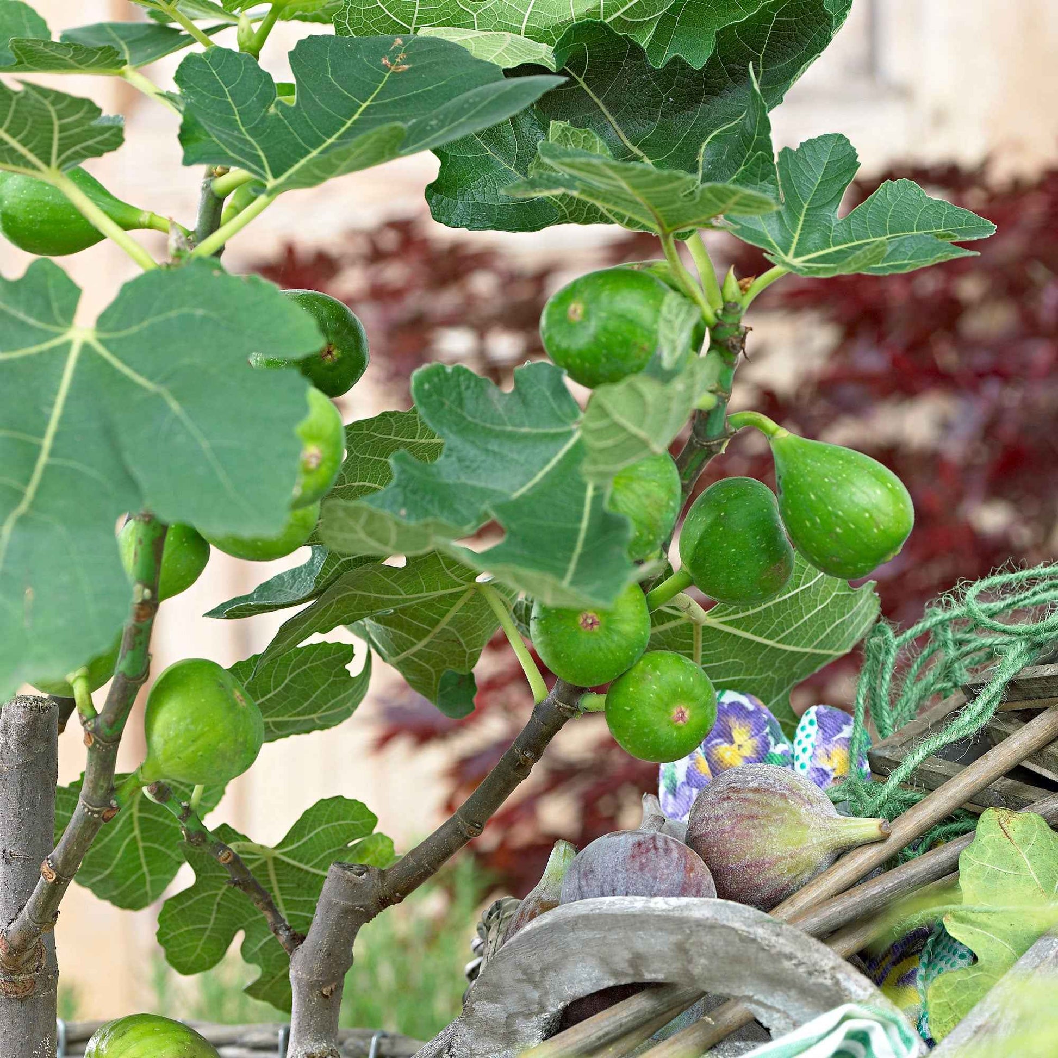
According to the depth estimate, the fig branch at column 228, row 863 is 0.61 m from the camera.
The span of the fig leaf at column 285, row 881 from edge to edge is 0.10 m.
